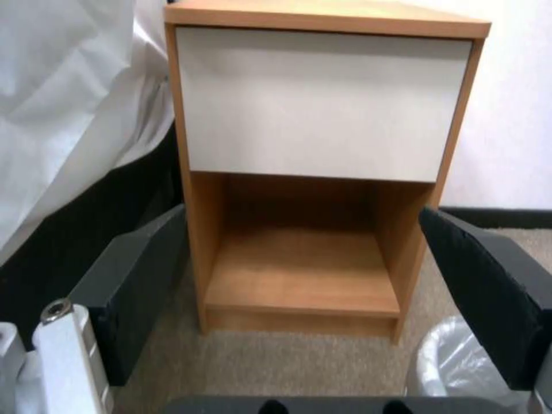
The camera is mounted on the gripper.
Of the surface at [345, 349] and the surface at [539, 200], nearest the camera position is the surface at [345, 349].
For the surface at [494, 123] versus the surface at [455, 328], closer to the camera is the surface at [455, 328].
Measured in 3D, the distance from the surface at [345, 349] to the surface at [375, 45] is 41.7 cm.
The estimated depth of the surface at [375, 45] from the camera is 33.6 cm.
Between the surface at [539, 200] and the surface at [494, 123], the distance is 25.0 cm.
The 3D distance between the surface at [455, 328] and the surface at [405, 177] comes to 19.3 cm.
